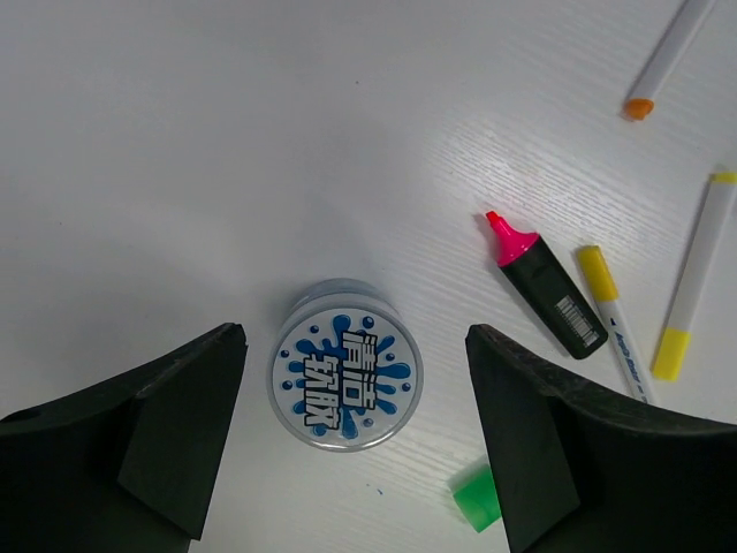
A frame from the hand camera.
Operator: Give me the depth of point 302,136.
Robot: Point 302,136 is at a depth of 23.2 cm.
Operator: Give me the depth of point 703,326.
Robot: Point 703,326 is at a depth of 26.4 cm.
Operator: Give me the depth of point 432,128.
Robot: Point 432,128 is at a depth of 23.7 cm.
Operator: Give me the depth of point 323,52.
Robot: Point 323,52 is at a depth of 22.7 cm.
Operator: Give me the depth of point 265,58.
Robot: Point 265,58 is at a depth of 22.6 cm.
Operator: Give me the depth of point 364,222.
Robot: Point 364,222 is at a depth of 24.0 cm.
